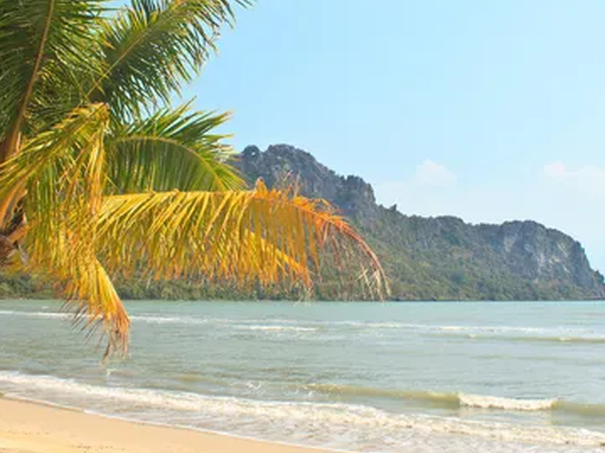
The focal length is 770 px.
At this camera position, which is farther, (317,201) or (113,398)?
(113,398)

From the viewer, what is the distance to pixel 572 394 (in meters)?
18.4

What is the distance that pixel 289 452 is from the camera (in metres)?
10.7

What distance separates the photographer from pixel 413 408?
15646mm

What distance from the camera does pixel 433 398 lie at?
1711 cm

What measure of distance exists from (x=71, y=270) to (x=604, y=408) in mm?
13764

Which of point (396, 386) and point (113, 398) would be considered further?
point (396, 386)

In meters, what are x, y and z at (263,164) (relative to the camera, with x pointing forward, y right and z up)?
(70.08, -3.58, 5.73)

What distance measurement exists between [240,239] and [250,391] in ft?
43.1

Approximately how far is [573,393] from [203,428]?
33.8 feet

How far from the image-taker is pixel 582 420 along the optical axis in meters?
15.0

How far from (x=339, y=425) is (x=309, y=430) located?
753mm

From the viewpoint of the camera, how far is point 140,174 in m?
5.98

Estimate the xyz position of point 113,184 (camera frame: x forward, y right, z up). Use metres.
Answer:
(6.03, -1.50, 0.33)

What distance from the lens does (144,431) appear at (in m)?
11.7

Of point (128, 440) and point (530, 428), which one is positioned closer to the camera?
point (128, 440)

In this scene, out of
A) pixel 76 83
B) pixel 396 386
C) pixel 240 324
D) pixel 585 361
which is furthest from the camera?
pixel 240 324

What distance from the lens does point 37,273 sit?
6232 millimetres

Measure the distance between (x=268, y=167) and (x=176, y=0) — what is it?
224 ft

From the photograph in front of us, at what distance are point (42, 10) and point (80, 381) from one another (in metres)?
14.2

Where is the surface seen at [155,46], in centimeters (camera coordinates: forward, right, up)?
(594, -116, 142)

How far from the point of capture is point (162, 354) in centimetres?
2564

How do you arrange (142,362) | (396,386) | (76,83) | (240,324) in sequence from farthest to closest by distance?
(240,324)
(142,362)
(396,386)
(76,83)
